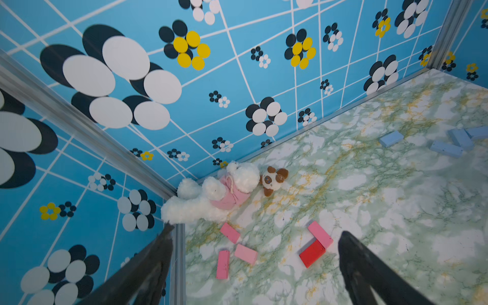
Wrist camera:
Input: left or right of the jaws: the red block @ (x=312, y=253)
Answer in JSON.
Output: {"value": "right"}
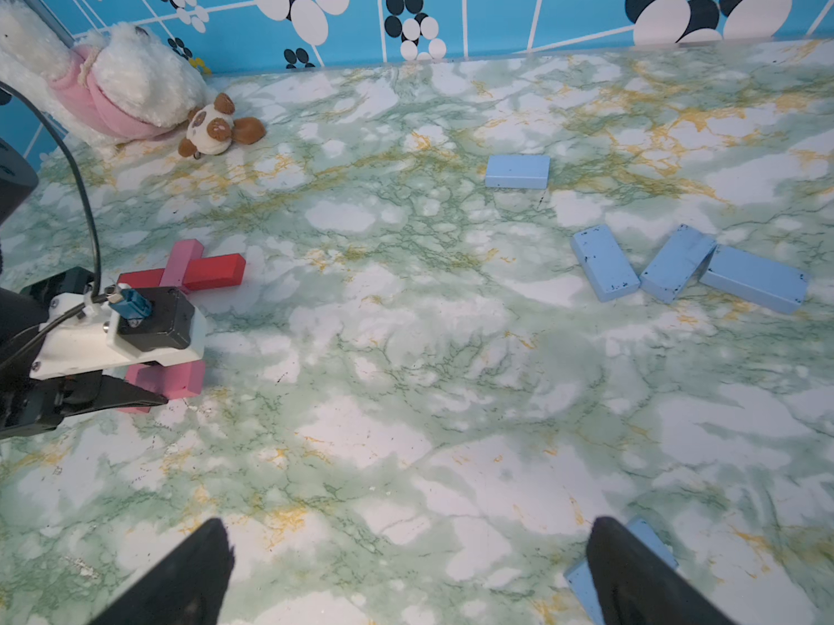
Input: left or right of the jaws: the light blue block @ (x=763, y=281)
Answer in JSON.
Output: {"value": "right"}
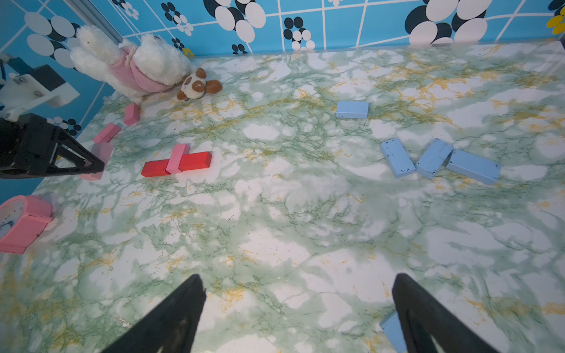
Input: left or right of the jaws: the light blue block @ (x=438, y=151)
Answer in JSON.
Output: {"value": "right"}
